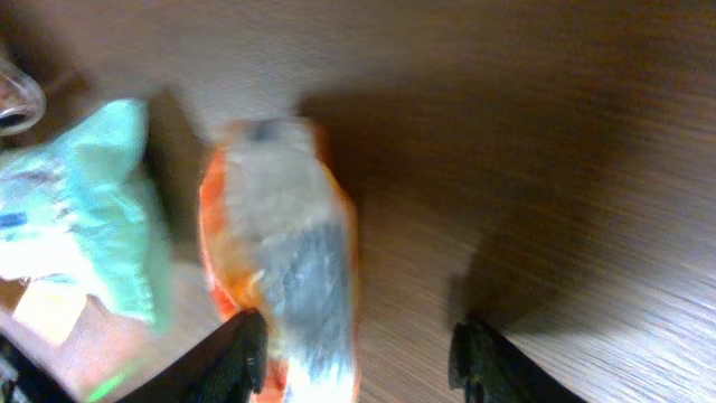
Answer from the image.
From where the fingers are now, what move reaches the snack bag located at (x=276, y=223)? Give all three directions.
1.9 cm to the left, then 2.8 cm up, then 0.8 cm forward
